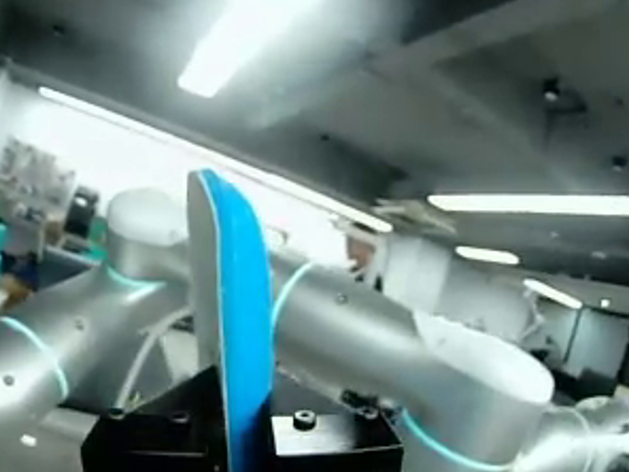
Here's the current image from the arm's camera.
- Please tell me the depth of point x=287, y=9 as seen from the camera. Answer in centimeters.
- 189 cm
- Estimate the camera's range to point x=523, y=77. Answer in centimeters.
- 283 cm
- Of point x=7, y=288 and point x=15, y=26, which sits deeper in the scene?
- point x=15, y=26
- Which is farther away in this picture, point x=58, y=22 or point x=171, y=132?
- point x=171, y=132
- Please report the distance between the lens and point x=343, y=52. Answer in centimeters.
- 319 cm
